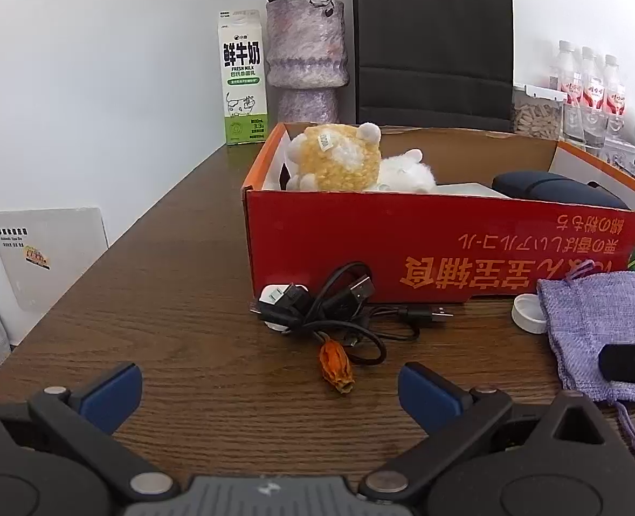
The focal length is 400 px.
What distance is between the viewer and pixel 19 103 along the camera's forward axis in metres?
0.718

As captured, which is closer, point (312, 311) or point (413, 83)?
point (312, 311)

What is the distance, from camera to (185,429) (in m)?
0.158

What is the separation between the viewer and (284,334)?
21.7 cm

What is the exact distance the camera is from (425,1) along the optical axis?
0.526 meters

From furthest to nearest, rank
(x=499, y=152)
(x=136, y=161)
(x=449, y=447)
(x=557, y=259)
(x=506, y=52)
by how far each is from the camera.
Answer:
(x=136, y=161)
(x=506, y=52)
(x=499, y=152)
(x=557, y=259)
(x=449, y=447)

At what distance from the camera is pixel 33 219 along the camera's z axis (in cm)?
86.1

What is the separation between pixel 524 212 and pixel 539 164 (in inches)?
10.75

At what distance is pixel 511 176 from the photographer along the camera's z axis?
1.081ft

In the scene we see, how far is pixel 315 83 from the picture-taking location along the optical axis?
58.4 cm

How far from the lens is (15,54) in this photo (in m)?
0.658

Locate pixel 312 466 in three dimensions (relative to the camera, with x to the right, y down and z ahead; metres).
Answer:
(0.000, 0.083, 0.146)

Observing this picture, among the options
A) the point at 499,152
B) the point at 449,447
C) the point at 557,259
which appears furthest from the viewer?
the point at 499,152

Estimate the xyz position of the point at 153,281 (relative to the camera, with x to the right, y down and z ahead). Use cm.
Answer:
(-11.5, 1.7, 26.7)

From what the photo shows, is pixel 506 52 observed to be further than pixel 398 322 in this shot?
Yes

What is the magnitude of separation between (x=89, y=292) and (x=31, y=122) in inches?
31.01

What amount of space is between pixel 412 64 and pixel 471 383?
0.535 meters

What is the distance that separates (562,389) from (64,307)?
0.310 m

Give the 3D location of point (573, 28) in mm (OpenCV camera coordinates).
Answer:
(528, -453, 586)

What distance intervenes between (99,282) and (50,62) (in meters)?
0.748

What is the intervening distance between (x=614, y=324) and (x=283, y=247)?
0.207 metres

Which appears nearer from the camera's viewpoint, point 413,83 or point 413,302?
point 413,302

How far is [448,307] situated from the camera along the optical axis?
0.242 meters
